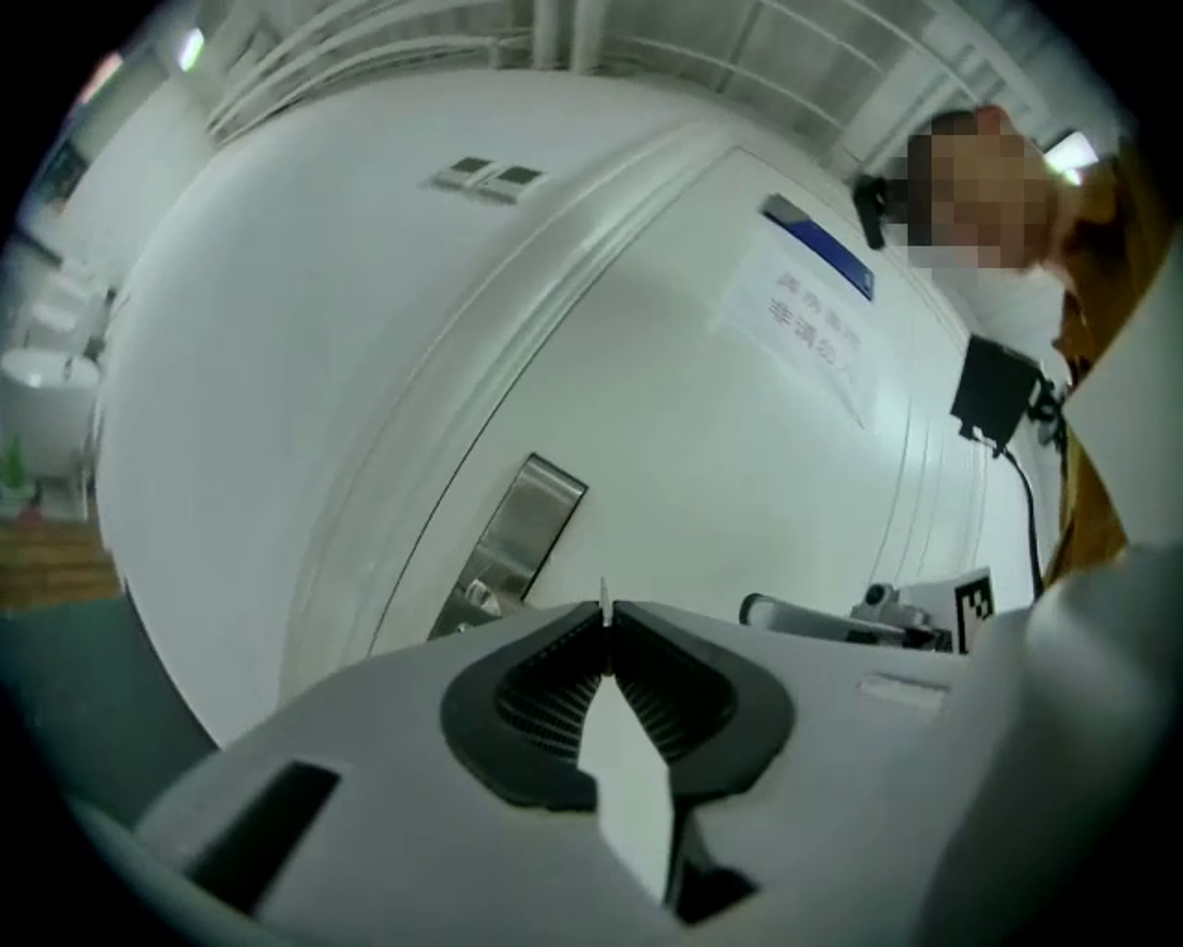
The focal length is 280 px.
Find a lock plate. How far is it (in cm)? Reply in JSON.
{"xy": [522, 535], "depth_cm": 27.0}
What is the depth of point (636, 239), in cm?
33.1
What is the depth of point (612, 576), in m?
0.281
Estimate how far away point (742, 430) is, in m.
0.311
